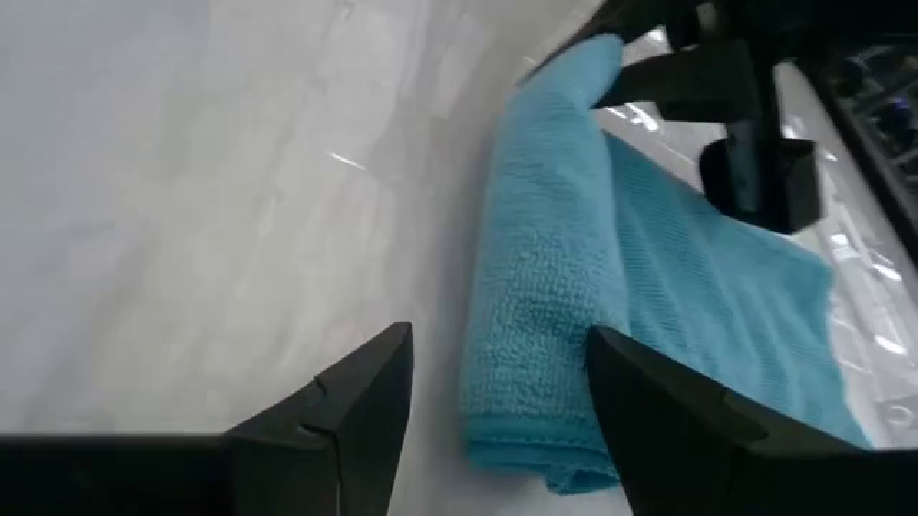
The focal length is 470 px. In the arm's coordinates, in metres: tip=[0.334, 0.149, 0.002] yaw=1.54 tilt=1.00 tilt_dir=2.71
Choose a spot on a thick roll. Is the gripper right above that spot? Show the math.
Thick roll: pixel (542, 310)
Spot straight below the gripper: (497, 343)
Gap right in the picture ≈ 0.009 m
Gap up in the picture ≈ 0.008 m
Picture right, in the arm's axes = (cos(yaw), sin(yaw)) = (cos(1.54), sin(1.54)) = (0.031, 1.000)
Picture up, in the arm's axes = (-sin(yaw), cos(yaw)) = (-1.000, 0.031)
Move = gap right * picture right + gap up * picture up = 0.009 * (0.031, 1.000) + 0.008 * (-1.000, 0.031) = (-0.008, 0.009) m
Goal = tip + move = (0.334, 0.149) + (-0.008, 0.009) = (0.326, 0.158) m
Length of the move = sqrt((-0.008)^2 + 0.009^2) = 0.012 m
Lined up (within 0.02 m)? 0.012 < 0.02, so yes
